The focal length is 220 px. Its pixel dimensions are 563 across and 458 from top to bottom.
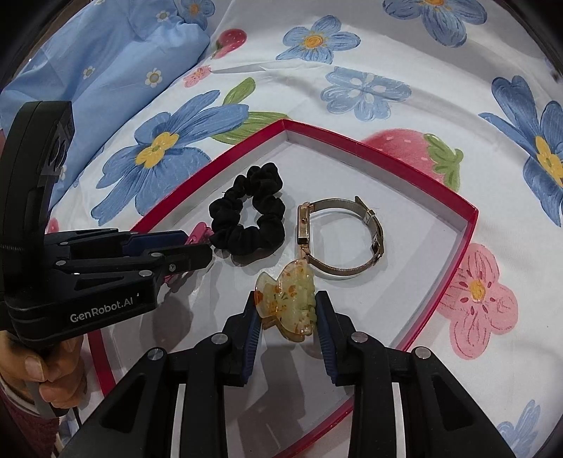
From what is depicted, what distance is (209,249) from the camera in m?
0.150

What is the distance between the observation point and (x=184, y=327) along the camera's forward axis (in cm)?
13.6

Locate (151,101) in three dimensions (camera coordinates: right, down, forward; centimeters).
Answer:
(-32.7, -34.0, 36.8)

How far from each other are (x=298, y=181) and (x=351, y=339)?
0.141 metres

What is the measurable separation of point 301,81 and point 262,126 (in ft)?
0.329

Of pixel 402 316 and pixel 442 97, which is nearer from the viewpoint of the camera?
pixel 402 316

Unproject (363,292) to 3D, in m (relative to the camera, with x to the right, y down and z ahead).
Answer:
(0.048, 0.031, 0.126)

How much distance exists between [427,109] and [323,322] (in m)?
0.253

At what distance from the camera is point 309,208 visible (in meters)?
0.144

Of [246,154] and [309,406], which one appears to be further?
[246,154]

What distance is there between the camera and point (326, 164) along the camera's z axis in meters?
0.187

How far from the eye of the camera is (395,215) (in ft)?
0.481

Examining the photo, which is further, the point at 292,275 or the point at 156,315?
the point at 156,315

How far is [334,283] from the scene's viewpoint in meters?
0.133

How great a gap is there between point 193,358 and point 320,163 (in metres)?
0.180

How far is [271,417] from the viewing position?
0.315ft

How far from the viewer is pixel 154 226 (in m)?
0.181

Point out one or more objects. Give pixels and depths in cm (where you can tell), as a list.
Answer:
- black scrunchie (250, 218): 17.1 cm
- light blue pillow (105, 63)
